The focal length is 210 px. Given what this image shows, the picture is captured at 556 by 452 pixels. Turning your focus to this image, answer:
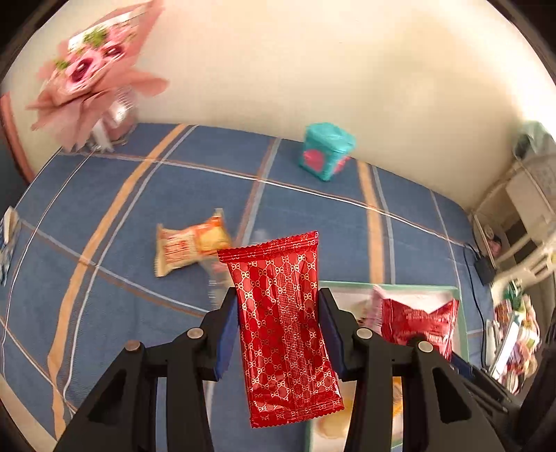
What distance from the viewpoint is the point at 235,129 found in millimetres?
453

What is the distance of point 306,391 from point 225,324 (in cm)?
5.7

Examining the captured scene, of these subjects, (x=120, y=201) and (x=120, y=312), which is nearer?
(x=120, y=312)

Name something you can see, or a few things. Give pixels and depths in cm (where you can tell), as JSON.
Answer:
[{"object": "long red patterned snack packet", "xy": [285, 327], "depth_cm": 9.8}, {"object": "pink bouquet", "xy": [90, 72]}, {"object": "tray", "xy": [417, 286], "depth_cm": 25.6}, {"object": "orange packet", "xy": [189, 243], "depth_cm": 22.7}, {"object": "teal box", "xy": [325, 151], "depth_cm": 32.3}]

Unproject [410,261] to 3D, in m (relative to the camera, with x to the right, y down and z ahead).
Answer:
(0.229, 0.040, 0.312)

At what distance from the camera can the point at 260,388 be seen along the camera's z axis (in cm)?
8.8

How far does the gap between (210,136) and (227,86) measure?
0.130 metres

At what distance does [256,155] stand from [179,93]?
10.67 inches

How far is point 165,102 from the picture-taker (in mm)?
394

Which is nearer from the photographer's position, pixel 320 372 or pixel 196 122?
pixel 320 372

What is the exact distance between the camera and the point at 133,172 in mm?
305

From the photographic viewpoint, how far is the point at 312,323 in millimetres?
100

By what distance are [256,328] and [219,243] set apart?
16.1cm

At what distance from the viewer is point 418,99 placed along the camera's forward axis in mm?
325

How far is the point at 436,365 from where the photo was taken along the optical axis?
0.049 meters

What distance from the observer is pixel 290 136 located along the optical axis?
17.96 inches

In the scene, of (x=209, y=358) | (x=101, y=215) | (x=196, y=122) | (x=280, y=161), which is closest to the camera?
(x=209, y=358)

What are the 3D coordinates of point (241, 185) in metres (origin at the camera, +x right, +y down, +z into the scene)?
(-0.056, -0.083, 0.325)
